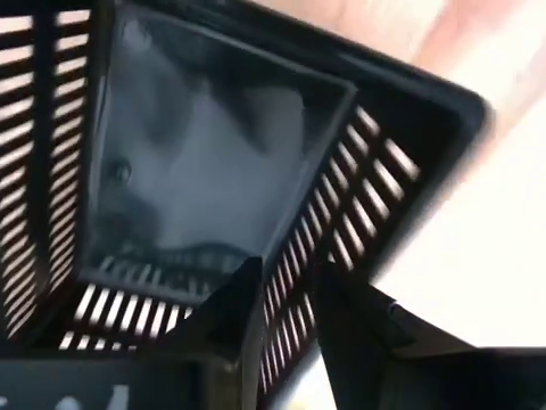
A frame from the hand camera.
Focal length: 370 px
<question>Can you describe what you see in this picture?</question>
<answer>I see a blurry, close-up view down into an empty black plastic basket with slotted sides on a pale surface, with dark gripper fingers at the bottom edge.</answer>
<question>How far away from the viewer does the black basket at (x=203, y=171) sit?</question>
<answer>13.9 centimeters</answer>
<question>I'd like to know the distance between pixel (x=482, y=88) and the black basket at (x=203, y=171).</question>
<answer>9.9 centimeters</answer>
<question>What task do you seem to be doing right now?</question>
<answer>I seem to be holding my gripper over an empty basket, perhaps to put something in it or to grasp it, but the photo doesn't show which.</answer>
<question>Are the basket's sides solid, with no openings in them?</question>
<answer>No, the sides have rows of narrow slots that let light through.</answer>
